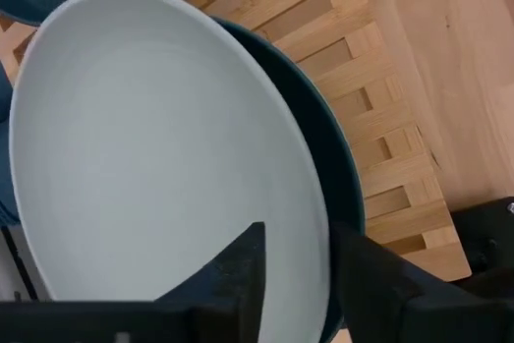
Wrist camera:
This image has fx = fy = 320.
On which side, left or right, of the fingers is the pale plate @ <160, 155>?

left

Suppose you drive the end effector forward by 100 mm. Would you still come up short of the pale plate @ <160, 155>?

no

